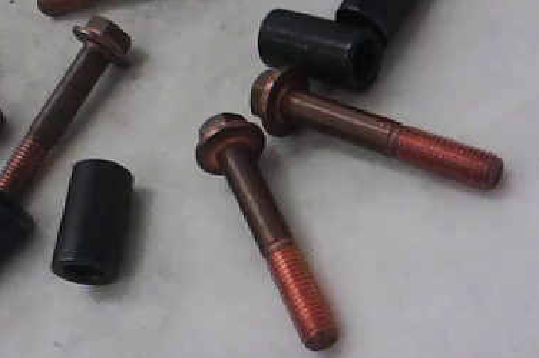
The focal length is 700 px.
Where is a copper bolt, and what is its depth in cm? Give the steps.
Location: (106, 43)
Opposite edges: (29, 185), (112, 23)
Apparent span = √((112 − 29)² + (185 − 23)²) = 182 px
Real span ≈ 6.0 cm
Depth = focal length × real span ÷ apparent span = 700 × 6.0 ÷ 182 = 23.1 cm
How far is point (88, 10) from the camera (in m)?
0.261
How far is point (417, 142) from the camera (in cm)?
18.0
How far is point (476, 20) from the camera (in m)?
0.201
